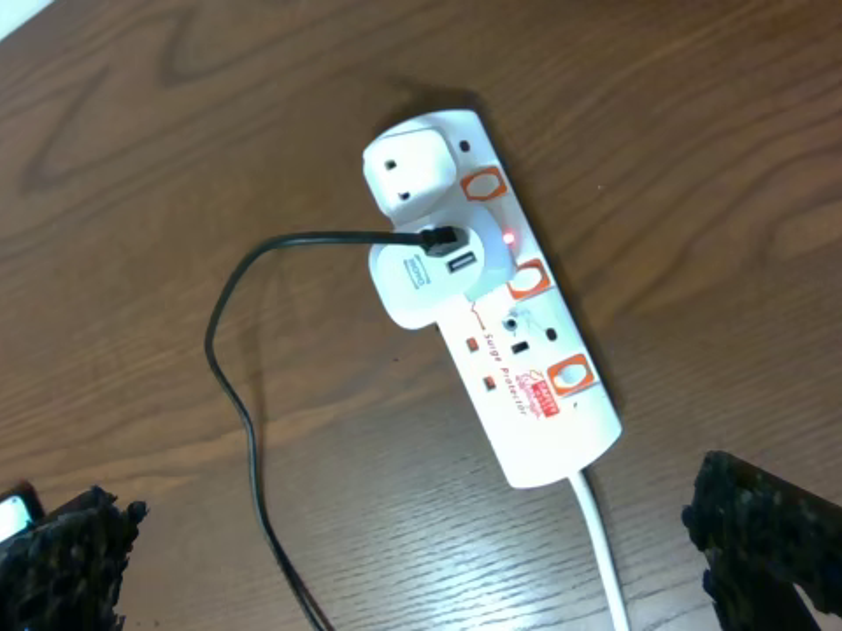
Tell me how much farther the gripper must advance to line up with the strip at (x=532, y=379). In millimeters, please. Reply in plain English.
It's 183 millimeters.
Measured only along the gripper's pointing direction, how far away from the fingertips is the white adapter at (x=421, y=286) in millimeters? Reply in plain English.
Approx. 186 millimeters.
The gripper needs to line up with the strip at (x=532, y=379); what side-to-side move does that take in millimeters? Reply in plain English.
My estimate is 76 millimeters right.
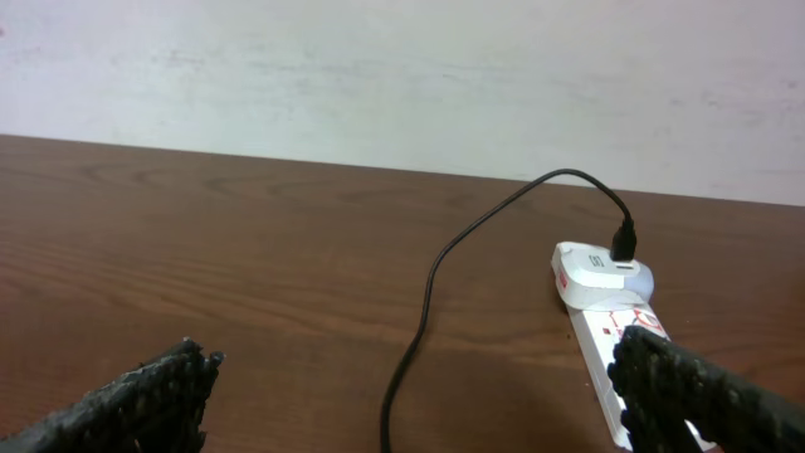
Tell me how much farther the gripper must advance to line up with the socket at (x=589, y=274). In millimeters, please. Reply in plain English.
It's 202 millimeters.
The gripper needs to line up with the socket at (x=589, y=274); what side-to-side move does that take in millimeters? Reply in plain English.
My estimate is 147 millimeters right.
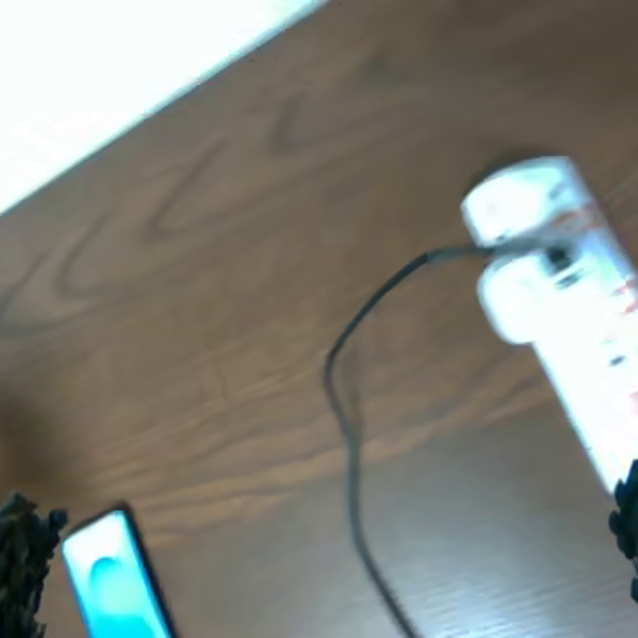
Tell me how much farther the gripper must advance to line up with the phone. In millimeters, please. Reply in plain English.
It's 261 millimeters.
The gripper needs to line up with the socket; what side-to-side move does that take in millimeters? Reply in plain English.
My estimate is 174 millimeters right.
